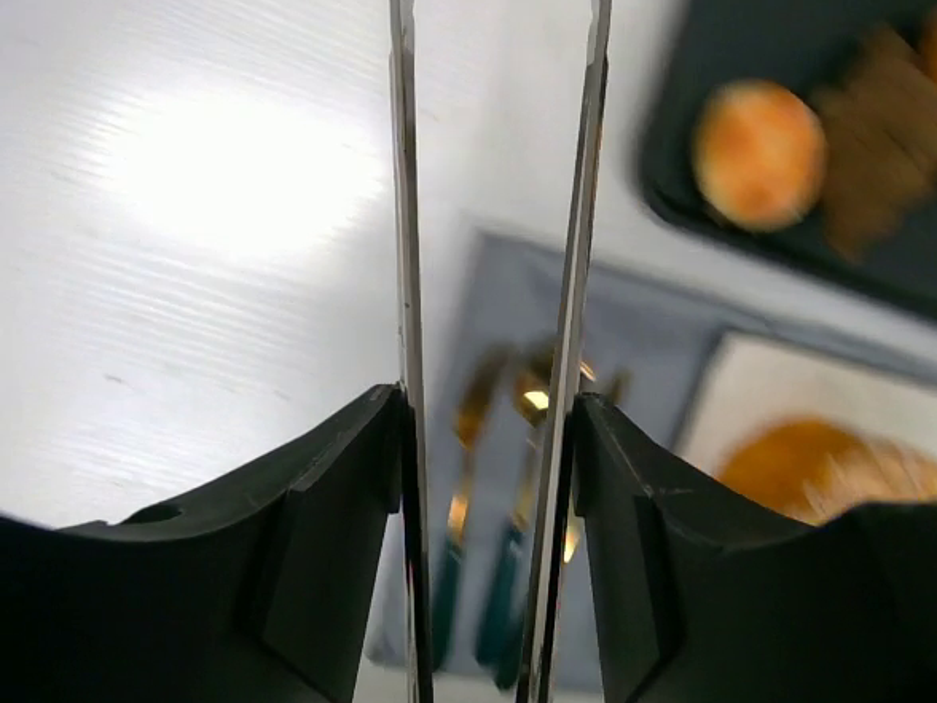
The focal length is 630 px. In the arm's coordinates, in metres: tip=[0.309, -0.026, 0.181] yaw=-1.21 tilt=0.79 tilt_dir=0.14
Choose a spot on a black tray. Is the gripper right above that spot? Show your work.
Black tray: at (776, 13)
Spot straight below the gripper: (427, 329)
Offset right in the picture ~ 0.183 m
Offset up in the picture ~ 0.164 m
Picture right, in the arm's axes = (cos(yaw), sin(yaw)) = (cos(-1.21), sin(-1.21)) = (0.353, -0.936)
Picture up, in the arm's axes = (-sin(yaw), cos(yaw)) = (0.936, 0.353)
Move = offset right * picture right + offset up * picture up = 0.183 * (0.353, -0.936) + 0.164 * (0.936, 0.353) = (0.218, -0.113) m
Target = tip + move = (0.309, -0.026) + (0.218, -0.113) = (0.527, -0.139) m
Length of the move = sqrt(0.218**2 + (-0.113)**2) = 0.246 m
Lined up (within 0.02 m)? 0.246 >= 0.02, so no
